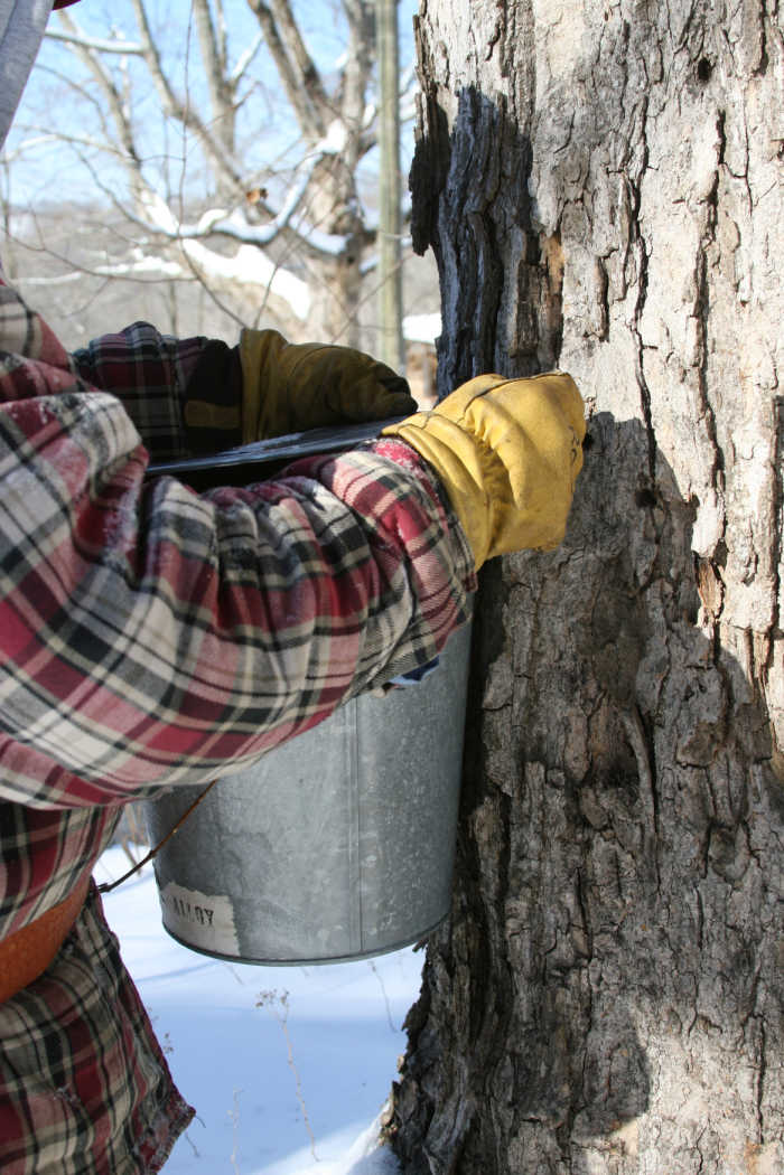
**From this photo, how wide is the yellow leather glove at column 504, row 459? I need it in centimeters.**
Approximately 11.3 cm.

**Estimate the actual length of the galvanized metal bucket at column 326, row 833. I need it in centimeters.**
Approximately 27.2 cm.

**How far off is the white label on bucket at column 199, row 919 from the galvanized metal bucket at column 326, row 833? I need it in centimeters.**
Approximately 13.2 cm.

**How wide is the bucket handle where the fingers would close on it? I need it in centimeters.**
Approximately 0.5 cm.

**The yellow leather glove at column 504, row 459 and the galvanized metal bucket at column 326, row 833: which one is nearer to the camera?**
The yellow leather glove.

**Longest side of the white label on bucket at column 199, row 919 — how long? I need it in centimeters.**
Approximately 7.6 cm.

